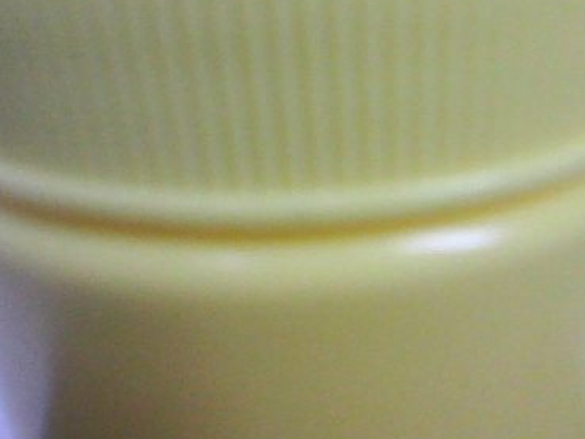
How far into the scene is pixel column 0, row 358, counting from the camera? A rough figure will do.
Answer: Roughly 62 mm from the viewpoint.
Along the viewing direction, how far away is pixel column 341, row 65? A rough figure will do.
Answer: 47 mm.
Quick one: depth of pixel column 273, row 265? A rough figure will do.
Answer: Somewhere near 50 mm.
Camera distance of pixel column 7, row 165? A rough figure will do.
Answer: 54 mm.
